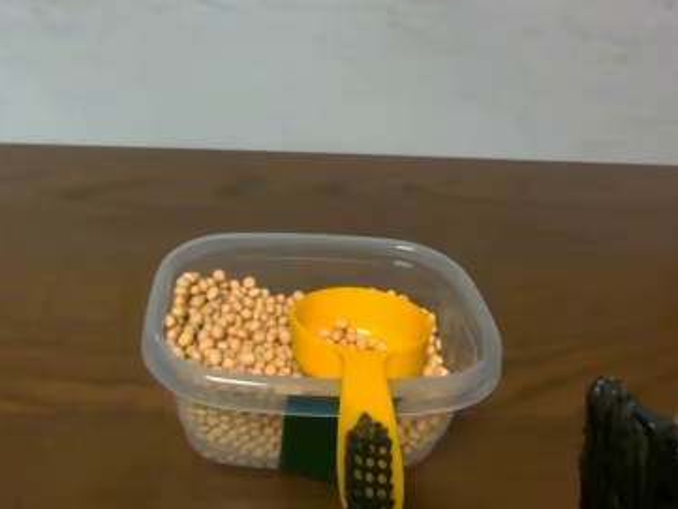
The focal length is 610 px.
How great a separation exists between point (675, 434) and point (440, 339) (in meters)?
0.241

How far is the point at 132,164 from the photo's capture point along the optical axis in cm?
55.7

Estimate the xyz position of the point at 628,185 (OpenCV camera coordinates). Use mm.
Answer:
(286, -70, 648)

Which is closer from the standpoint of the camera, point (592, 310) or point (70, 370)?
point (70, 370)

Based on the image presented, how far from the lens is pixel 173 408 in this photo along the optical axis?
0.316 metres

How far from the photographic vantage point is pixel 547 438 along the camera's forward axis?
0.338m

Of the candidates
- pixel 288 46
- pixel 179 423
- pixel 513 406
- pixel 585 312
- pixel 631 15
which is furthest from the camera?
pixel 631 15

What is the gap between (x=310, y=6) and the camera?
0.553 meters

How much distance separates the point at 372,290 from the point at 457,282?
4.3 centimetres

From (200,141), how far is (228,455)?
391 millimetres

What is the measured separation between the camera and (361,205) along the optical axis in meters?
0.540

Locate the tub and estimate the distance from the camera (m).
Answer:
(248, 434), 0.269 m

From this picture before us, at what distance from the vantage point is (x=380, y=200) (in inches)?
21.87

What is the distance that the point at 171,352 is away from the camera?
24.7 centimetres

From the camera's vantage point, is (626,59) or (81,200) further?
(626,59)

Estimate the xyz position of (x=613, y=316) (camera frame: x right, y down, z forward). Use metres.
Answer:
(0.185, 0.042, 0.444)

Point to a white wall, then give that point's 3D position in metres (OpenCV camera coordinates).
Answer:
[267,23], at (-0.067, -0.213, 0.554)

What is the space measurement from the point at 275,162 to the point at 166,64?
5.47 inches

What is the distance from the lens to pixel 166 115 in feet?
1.904
